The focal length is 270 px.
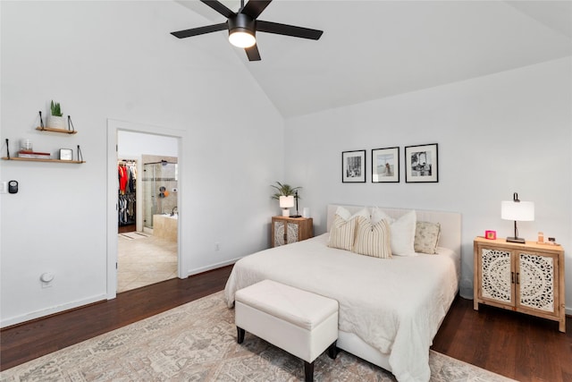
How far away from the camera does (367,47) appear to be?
3.55m

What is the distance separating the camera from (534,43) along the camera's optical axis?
9.30ft

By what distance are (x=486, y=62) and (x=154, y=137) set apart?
7.29 m

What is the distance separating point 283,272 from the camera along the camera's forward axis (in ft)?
8.46

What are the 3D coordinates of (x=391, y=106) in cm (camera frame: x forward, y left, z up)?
(411, -158, 127)

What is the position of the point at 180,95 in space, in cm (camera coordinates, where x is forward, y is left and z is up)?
(393, 152, 138)

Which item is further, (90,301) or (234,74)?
(234,74)

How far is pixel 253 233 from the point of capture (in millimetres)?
5047

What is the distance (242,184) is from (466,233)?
3.41m

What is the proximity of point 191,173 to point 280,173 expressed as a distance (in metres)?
1.95

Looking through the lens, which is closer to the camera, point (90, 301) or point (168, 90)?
point (90, 301)

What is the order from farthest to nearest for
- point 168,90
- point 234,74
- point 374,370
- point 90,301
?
point 234,74 > point 168,90 > point 90,301 > point 374,370

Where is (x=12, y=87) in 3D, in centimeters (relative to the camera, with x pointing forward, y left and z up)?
(263, 265, 100)

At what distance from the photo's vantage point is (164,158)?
25.3 ft

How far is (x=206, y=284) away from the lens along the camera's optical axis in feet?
12.3

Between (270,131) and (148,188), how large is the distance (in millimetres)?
4416

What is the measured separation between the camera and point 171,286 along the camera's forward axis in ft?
12.1

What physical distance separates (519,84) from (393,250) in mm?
2381

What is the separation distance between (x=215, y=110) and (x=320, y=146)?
1.92 m

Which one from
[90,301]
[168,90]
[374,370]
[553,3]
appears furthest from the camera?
[168,90]

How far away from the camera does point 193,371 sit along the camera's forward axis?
2.00 m

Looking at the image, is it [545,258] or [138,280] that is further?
[138,280]

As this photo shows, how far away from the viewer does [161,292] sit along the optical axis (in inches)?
138
